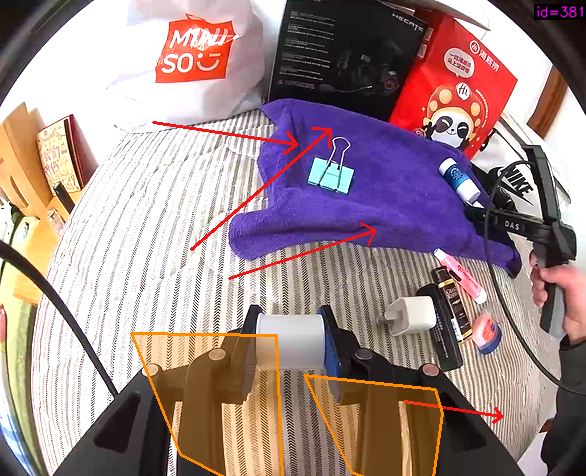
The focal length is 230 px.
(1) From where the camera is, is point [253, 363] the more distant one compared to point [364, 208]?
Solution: no
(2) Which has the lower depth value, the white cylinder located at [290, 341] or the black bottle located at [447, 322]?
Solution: the white cylinder
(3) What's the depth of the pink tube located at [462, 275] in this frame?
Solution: 18.5 centimeters
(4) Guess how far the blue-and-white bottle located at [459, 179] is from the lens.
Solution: 25.9 centimeters
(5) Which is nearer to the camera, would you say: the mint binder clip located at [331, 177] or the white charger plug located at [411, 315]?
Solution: the white charger plug
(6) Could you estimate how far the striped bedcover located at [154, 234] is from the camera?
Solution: 16.8 centimeters
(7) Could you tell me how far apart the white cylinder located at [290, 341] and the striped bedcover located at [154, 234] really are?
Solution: 14.9 centimeters
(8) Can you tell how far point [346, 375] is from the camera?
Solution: 6.8 centimeters
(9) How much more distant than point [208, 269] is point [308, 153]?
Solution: 8.2 centimeters
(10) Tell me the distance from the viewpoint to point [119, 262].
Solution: 14.9 centimeters
